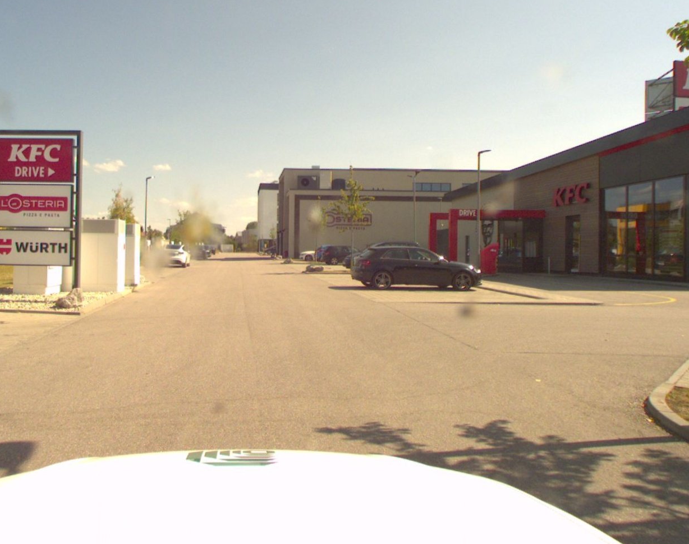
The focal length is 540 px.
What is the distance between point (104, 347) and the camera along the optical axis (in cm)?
778

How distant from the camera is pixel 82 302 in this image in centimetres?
1218

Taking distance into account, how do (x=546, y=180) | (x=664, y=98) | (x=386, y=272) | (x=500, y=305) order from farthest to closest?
(x=664, y=98) → (x=546, y=180) → (x=386, y=272) → (x=500, y=305)

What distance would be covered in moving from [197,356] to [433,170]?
182ft

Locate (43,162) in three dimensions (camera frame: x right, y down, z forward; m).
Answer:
(-7.58, -2.70, 12.32)

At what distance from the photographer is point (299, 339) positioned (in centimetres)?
900

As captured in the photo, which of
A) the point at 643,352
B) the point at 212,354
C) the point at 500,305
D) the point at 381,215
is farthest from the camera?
the point at 381,215

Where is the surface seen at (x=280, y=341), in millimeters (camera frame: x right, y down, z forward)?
(-1076, 1085, 8689)

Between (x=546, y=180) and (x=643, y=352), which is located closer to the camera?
(x=643, y=352)

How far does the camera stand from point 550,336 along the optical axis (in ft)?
32.6

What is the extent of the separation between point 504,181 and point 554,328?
27471mm

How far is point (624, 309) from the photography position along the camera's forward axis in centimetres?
1433

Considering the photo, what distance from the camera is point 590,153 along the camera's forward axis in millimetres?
28685

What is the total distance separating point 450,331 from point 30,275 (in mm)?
11235

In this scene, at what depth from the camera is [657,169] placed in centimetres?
2514

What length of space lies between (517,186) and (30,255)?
29851 mm

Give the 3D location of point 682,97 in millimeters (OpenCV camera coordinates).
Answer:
(30850, -16541, 59380)

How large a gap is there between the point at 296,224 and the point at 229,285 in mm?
35042

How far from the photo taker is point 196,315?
11426 mm

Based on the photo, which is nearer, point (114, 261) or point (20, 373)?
point (20, 373)

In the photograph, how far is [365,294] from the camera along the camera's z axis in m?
16.3

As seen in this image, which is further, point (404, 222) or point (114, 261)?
point (404, 222)

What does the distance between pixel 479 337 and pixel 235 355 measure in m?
4.11
